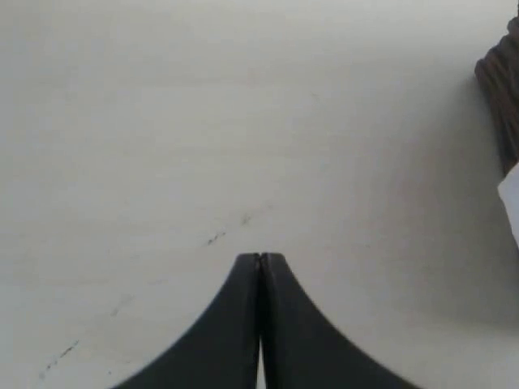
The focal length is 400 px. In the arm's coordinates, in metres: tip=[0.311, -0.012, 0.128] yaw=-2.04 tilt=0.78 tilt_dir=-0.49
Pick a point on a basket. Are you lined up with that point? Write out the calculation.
Basket: pixel (498, 89)
Spot straight below the gripper: (253, 323)
Offset right in the image ≈ 0.179 m
Offset up in the image ≈ 0.162 m
Image right, in the arm's axes = (cos(yaw), sin(yaw)) = (cos(-2.04), sin(-2.04)) = (-0.452, -0.892)
Image up, in the arm's axes = (-sin(yaw), cos(yaw)) = (0.892, -0.452)
Move = offset right × image right + offset up × image up = 0.179 × (-0.452, -0.892) + 0.162 × (0.892, -0.452) = (0.064, -0.233) m
Target = tip + move = (0.311, -0.012) + (0.064, -0.233) = (0.375, -0.245) m
Distance to move = √(0.064² + (-0.233)²) = 0.242 m
Lined up (within 0.02 m)? 0.242 ≥ 0.02, so no
